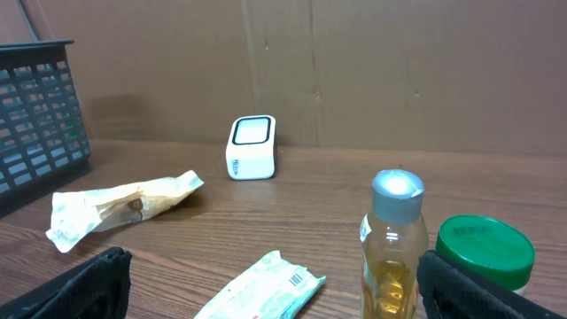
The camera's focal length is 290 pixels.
[request] Sideways and up-down adjustment to point the claw at the green-white packet? Reply in plain English.
[reply] That's 13 millimeters left and 165 millimeters down.
[request] Please say whether the green-lidded jar lies to the right of the robot's hand. (Y/N)
[reply] Y
[request] What is the forward (approach-axis) distance from the jaw tips to the yellow bottle? Reply in plain English.
[reply] Approx. 71 millimeters.
[request] Depth of the green-lidded jar from the viewer? Reply in plain English.
[reply] 230 millimeters.
[request] Which side of the fingers is the white barcode scanner on, and how far over? Reply in plain English.
[reply] From here, 58 millimeters left.
